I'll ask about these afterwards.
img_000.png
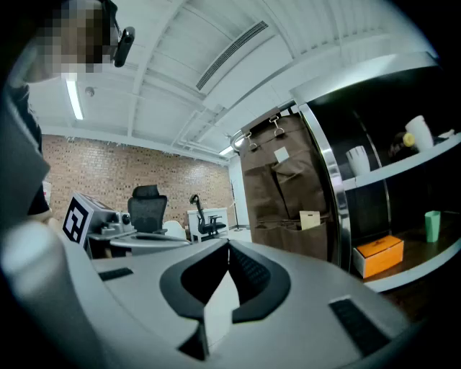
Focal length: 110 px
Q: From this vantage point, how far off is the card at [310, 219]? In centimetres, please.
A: The camera is 23 cm from the card at [310, 219].
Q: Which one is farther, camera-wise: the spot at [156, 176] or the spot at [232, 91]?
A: That would be the spot at [156, 176].
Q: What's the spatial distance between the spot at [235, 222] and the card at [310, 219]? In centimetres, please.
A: Straight line: 351 cm.
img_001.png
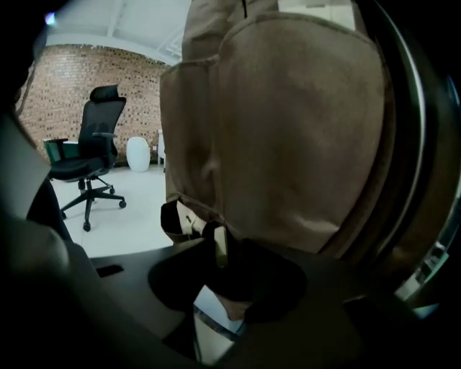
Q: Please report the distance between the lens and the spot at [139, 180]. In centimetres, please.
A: Looks like 137 cm.
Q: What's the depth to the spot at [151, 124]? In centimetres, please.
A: About 189 cm.
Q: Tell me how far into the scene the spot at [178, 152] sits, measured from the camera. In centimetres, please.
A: I'd estimate 13 cm.
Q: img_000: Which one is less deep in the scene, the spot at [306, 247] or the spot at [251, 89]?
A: The spot at [306, 247] is closer to the camera.
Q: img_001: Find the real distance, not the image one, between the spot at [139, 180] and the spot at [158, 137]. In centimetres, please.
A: Roughly 128 cm.
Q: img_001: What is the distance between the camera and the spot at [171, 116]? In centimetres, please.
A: It's about 12 cm away.
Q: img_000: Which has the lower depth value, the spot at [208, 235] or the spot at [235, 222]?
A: The closer one is the spot at [208, 235].
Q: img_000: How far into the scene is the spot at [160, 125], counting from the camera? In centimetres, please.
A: Around 195 cm.
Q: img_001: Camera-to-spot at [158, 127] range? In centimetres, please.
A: Maybe 202 cm.
